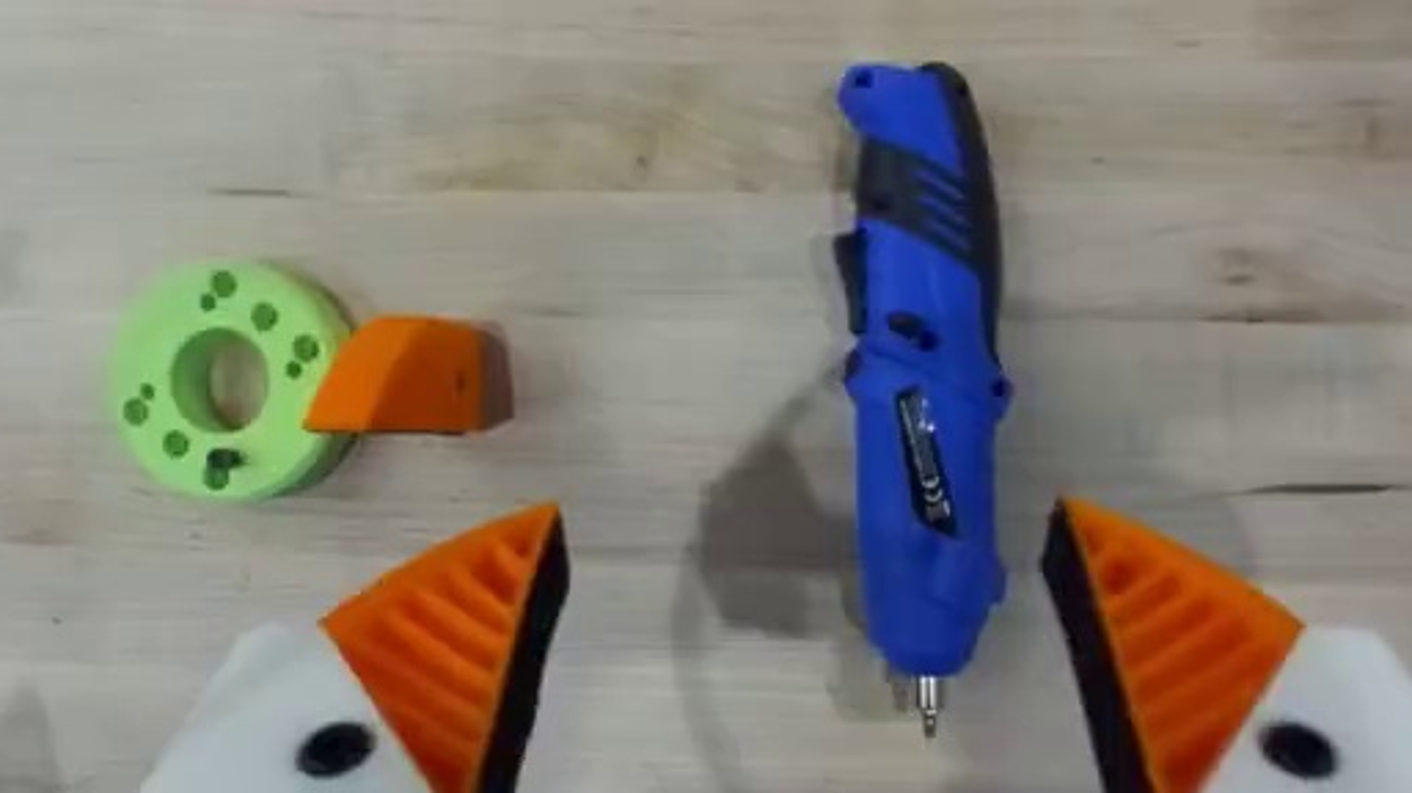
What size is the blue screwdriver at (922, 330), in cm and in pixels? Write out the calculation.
True size ≈ 19.9 cm
Edge pixels: (905, 66), (945, 676)
Apparent size = √((945 - 905)² + (676 - 66)²) = 611 px
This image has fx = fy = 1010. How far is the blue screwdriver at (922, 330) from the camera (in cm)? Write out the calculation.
Depth = focal length · true size / apparent size = 1010 · 19.9 / 611 = 32.9 cm
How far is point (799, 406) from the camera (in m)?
0.37
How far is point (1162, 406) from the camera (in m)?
0.36
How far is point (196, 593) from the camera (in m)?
0.39
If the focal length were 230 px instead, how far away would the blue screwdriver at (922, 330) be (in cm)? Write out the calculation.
Depth = focal length · true size / apparent size = 230 · 19.9 / 611 = 7.5 cm
